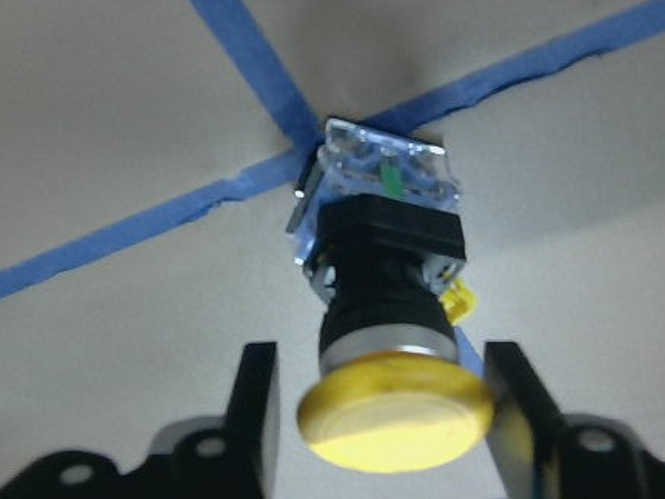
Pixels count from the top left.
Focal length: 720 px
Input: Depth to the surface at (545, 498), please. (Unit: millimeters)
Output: I'd estimate 113 mm.
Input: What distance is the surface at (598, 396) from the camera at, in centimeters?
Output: That's 28.3 cm.
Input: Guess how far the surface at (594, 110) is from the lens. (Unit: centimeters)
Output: Somewhere near 17.7 cm.
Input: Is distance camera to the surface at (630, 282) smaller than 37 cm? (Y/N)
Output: Y.
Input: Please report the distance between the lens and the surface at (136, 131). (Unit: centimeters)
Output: 17.7 cm or so.
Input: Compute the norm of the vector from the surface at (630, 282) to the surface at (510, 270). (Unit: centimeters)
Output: approx 4.0 cm
